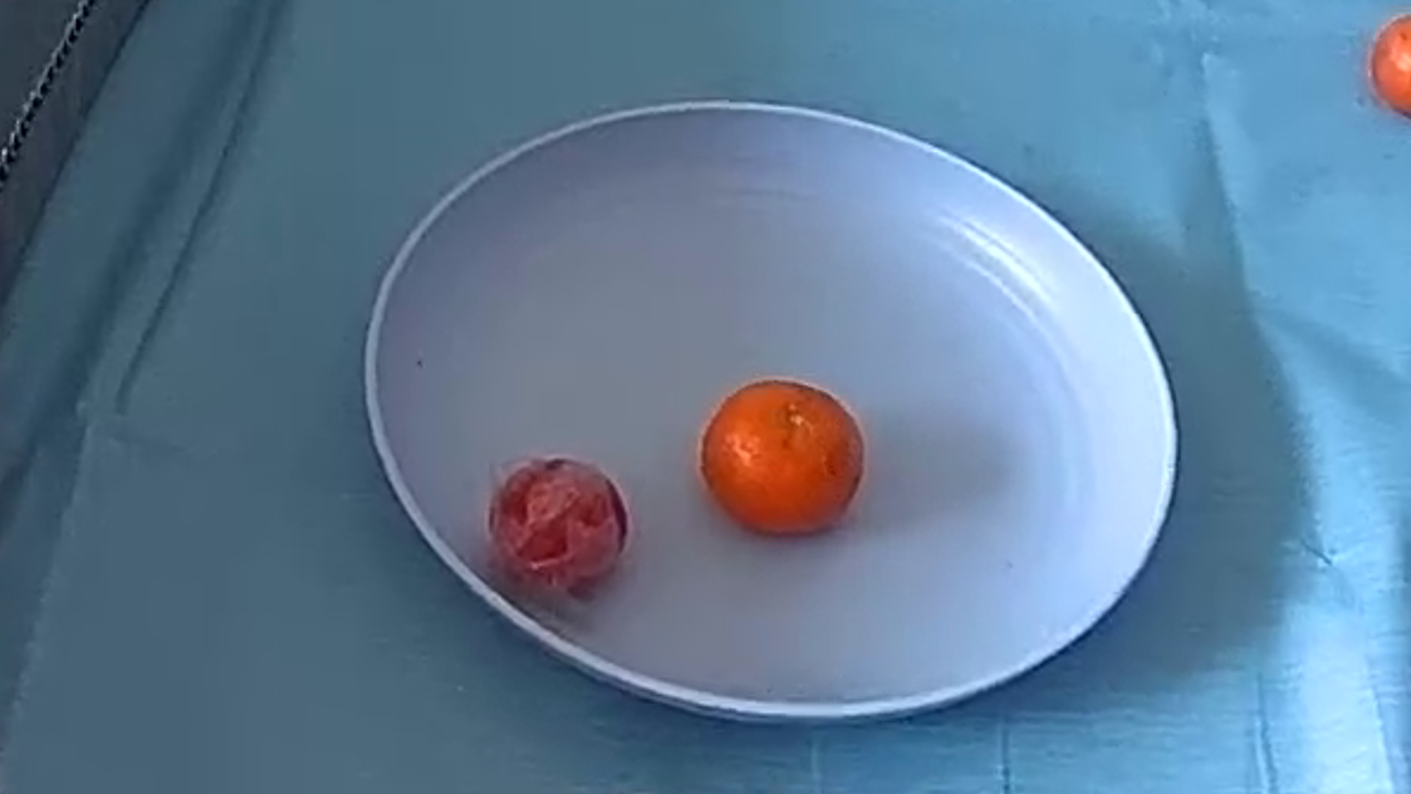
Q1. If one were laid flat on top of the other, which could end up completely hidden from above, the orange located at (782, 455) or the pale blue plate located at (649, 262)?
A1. The orange.

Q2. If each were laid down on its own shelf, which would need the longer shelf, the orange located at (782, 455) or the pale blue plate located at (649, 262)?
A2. The pale blue plate.

